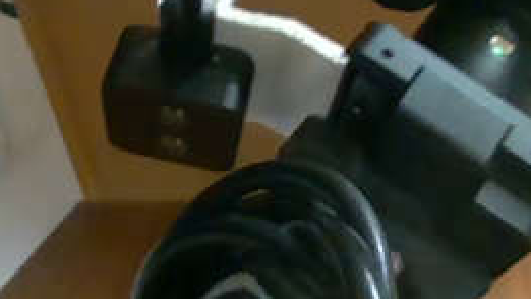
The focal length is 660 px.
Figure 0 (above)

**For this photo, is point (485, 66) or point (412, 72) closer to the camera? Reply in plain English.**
Point (412, 72) is closest.

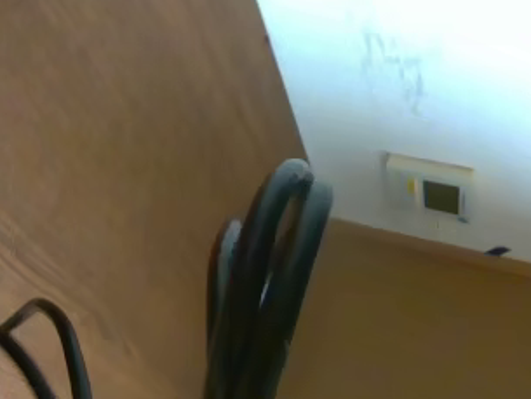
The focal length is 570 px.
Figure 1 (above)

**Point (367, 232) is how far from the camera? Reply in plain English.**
Point (367, 232) sits about 1062 millimeters away.

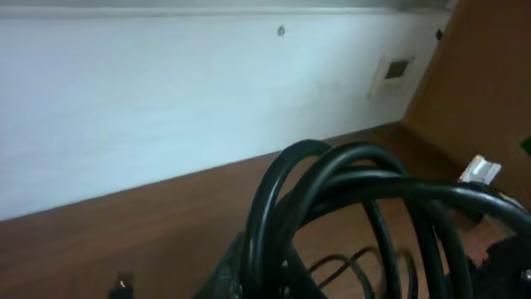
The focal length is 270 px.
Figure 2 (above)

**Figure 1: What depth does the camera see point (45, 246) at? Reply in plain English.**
Roughly 472 millimeters from the viewpoint.

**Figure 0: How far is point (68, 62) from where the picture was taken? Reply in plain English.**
986 millimeters from the camera.

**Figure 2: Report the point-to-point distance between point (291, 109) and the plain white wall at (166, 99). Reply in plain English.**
It's about 313 millimeters.

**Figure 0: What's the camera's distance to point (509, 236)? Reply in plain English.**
That's 154 millimeters.

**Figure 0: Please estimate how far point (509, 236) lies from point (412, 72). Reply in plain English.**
~48 millimeters

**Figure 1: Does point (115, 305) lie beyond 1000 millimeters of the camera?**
No.

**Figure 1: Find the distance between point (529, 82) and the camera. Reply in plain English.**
Looks like 638 millimeters.

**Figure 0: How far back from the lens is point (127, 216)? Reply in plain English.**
About 1023 millimeters.

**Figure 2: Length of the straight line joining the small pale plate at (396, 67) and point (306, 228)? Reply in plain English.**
Best guess: 551 millimeters.

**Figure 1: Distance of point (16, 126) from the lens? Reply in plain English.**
421 millimeters or so.

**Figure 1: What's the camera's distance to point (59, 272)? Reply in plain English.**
The depth is 493 millimeters.

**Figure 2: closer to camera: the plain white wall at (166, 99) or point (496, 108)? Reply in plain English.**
The plain white wall at (166, 99), it seems.

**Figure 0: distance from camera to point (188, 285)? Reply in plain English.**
About 121 millimeters.

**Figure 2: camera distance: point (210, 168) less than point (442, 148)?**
Yes.

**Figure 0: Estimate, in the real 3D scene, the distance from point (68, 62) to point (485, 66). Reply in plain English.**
The distance is about 867 millimeters.

